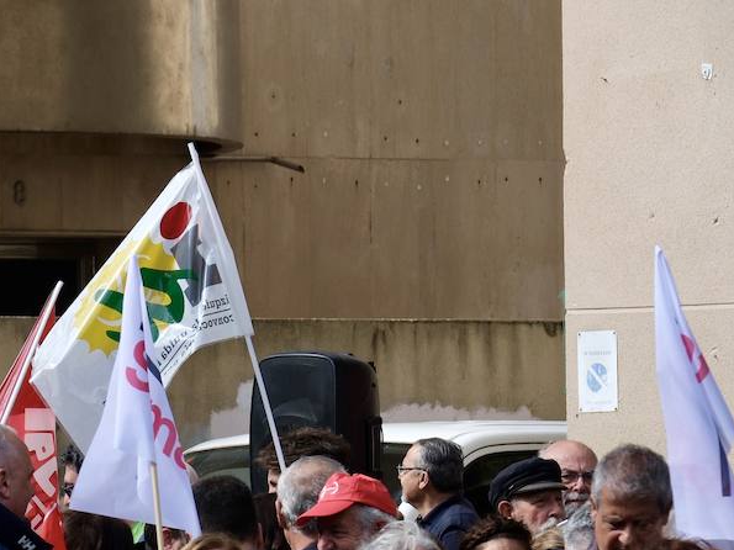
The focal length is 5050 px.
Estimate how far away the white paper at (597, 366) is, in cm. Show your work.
Endpoints: (596, 330), (598, 412)
Real size ≈ 40.3 cm
Size in pixels = √((598 - 596)² + (412 - 330)²) = 82 px
Depth = focal length · real size / size in pixels = 5050 · 40.3 / 82 = 2481.9 cm
